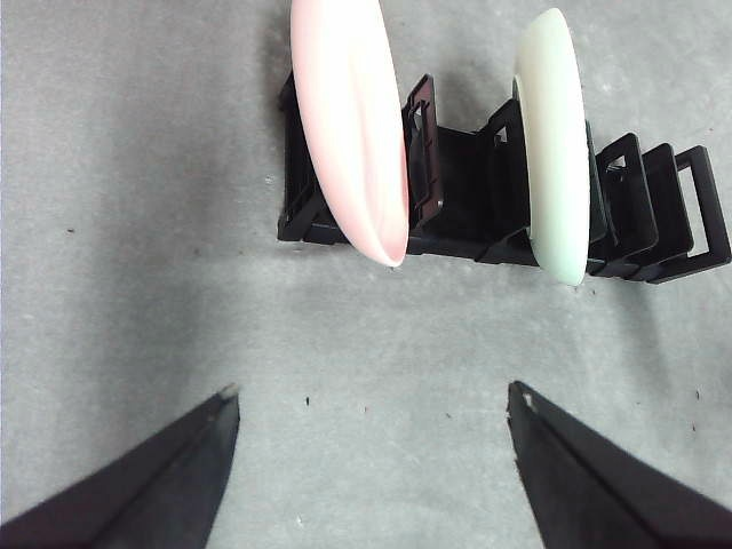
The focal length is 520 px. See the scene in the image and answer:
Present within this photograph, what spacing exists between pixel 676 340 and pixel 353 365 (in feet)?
1.156

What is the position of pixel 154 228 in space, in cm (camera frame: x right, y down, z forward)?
(-14.3, -3.0, 33.9)

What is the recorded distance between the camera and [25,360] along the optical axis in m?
0.288

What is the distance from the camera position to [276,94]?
40.8 centimetres

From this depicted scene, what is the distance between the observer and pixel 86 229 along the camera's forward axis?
321 millimetres

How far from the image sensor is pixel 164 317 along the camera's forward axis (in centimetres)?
32.6

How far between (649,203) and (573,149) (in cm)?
16.5

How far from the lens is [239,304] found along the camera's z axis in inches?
13.69

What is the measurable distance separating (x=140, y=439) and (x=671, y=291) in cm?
51.1

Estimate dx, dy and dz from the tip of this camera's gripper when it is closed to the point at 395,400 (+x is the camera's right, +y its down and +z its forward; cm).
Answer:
(1.4, 6.2, 25.2)

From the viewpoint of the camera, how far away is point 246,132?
387 mm

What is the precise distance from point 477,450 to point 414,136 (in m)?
0.250

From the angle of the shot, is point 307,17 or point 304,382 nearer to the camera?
point 307,17

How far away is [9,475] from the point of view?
0.271 meters

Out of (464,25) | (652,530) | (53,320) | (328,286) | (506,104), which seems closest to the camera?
(652,530)

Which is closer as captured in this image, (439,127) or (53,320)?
(53,320)

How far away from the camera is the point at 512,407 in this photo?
11.5 cm

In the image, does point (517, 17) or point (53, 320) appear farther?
point (517, 17)

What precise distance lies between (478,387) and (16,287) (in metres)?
0.317

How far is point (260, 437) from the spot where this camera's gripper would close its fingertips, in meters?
0.231

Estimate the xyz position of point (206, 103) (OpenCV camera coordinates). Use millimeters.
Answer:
(-123, -125, 380)

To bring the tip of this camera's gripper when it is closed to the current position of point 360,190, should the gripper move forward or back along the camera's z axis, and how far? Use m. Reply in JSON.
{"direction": "forward", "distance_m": 0.147}

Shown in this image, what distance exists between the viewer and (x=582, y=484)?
85 millimetres

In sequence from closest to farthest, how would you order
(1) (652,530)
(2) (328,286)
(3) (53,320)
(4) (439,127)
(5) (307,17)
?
(1) (652,530) < (5) (307,17) < (3) (53,320) < (2) (328,286) < (4) (439,127)

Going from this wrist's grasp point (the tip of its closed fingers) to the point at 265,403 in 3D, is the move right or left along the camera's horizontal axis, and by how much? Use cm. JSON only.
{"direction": "left", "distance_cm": 7.1}

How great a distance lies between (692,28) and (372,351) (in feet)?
2.281

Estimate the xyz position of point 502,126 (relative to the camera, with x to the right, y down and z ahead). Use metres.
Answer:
(0.105, -0.123, 0.429)
